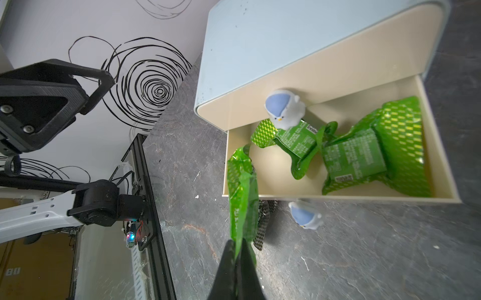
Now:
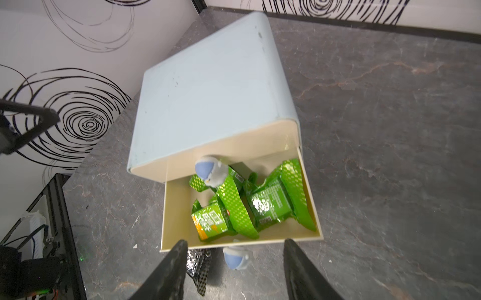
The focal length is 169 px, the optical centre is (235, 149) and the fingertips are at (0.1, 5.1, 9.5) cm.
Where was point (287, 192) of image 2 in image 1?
[383, 146]
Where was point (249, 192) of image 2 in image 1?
[324, 143]
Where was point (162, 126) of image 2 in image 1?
[228, 58]
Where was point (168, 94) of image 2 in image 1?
[235, 22]
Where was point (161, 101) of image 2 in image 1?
[226, 33]
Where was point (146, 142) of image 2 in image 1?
[212, 78]
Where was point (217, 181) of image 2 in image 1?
[291, 121]
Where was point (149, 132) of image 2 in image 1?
[214, 67]
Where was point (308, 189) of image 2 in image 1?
[435, 136]
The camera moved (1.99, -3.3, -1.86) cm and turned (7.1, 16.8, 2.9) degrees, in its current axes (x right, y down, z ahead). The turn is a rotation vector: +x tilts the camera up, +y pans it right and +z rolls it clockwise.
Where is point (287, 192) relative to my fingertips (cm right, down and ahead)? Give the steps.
Match in image 1: (383, 146)
Lens distortion: small, but non-square pixels can throw off triangulation
Estimated depth ≈ 18.5 cm
Right of the camera ≈ 5.7 cm
Down from the camera ≈ 4.4 cm
Offset = (right, down, depth) - fingertips = (5.7, 4.4, 18.5) - (0.1, 5.1, 9.5) = (5.6, -0.7, 9.0) cm
Between the fingers? no
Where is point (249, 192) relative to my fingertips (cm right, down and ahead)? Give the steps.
Match in image 1: (324, 143)
Lens distortion: small, but non-square pixels can throw off triangulation
Estimated depth ≈ 20.0 cm
Right of the camera ≈ 1.6 cm
Down from the camera ≈ 4.8 cm
Offset = (right, down, depth) - fingertips = (1.6, 4.8, 20.0) - (0.1, 5.1, 9.5) = (1.5, -0.3, 10.5) cm
Between the fingers? no
